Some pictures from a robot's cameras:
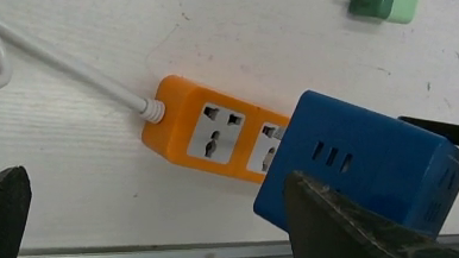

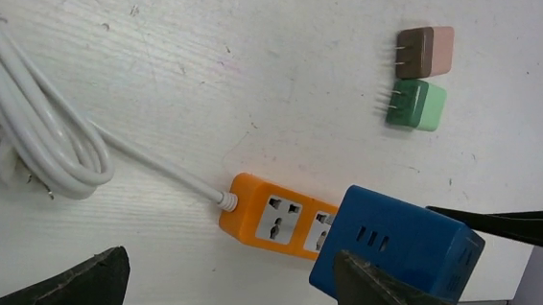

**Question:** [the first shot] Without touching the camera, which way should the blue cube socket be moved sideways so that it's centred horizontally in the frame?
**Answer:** left

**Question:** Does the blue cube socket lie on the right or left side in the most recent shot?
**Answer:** right

